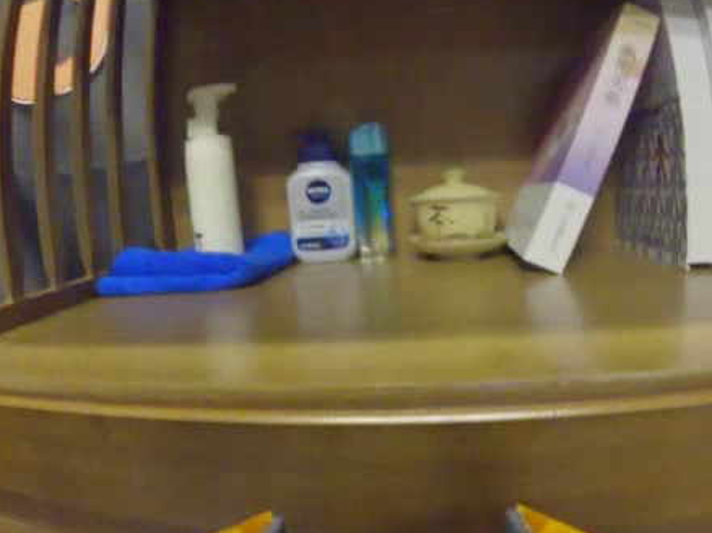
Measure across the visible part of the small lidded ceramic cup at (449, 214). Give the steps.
True size ~ 7.3 cm
Edge pixels: (413, 214), (499, 214)
Size in the image = 499 - 413 = 86 px
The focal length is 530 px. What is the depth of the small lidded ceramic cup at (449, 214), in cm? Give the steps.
Distance = focal length * true size / size in the image = 530 * 7.3 / 86 = 45.0 cm
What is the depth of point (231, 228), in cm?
44.9
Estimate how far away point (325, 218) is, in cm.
47.4
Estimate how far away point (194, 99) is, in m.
0.417
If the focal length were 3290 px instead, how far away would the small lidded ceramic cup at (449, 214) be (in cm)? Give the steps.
Distance = focal length * true size / size in the image = 3290 * 7.3 / 86 = 279.3 cm
